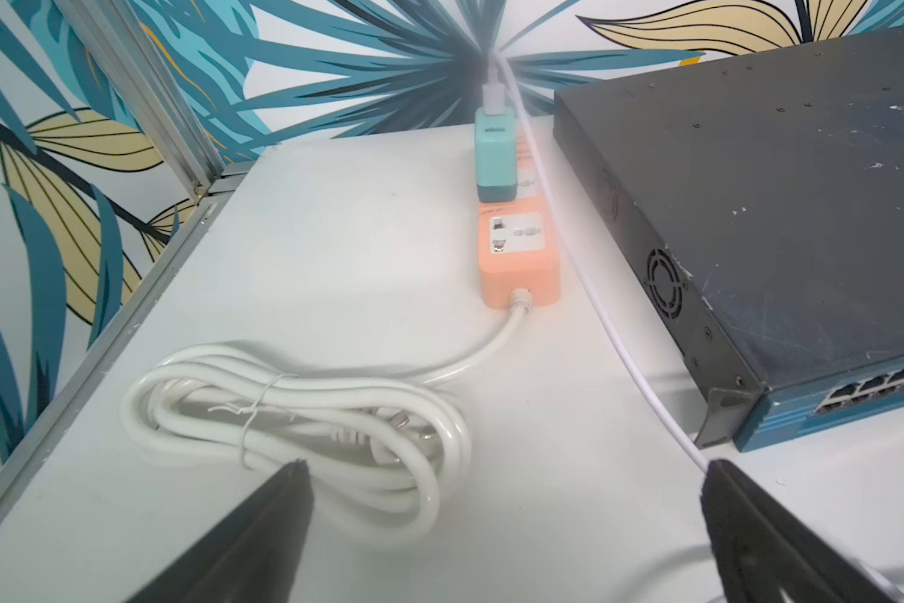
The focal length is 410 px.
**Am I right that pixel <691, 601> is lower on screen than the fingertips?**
Yes

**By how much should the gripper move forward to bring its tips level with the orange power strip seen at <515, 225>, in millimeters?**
173 millimeters

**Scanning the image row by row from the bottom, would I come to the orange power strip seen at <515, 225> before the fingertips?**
No

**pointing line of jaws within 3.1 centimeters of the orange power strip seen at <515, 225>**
Yes

